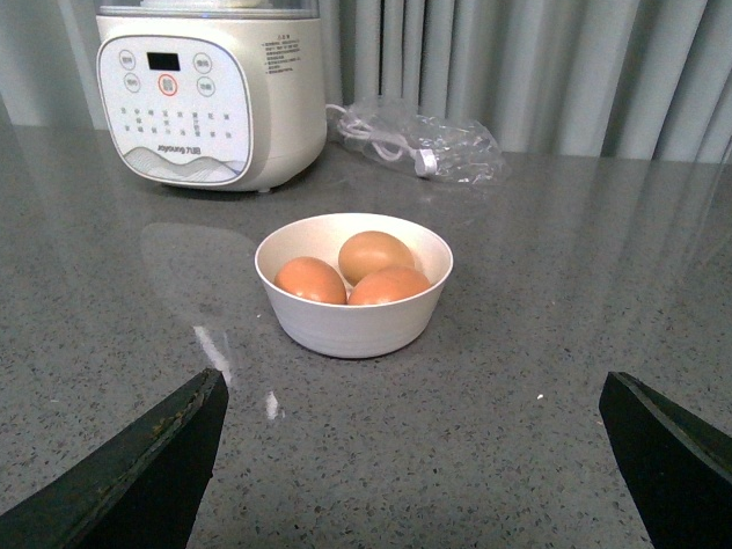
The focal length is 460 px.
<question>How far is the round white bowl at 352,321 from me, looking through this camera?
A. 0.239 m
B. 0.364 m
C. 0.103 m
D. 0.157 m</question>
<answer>A.</answer>
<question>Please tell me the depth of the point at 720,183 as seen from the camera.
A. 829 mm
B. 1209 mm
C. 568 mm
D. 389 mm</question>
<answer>C.</answer>
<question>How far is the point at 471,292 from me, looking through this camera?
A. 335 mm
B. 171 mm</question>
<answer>A.</answer>
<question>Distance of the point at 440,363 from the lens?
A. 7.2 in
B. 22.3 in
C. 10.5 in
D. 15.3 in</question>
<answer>C.</answer>
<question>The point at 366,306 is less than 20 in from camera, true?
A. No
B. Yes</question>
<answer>B.</answer>
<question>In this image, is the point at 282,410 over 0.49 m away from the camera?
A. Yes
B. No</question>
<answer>B.</answer>
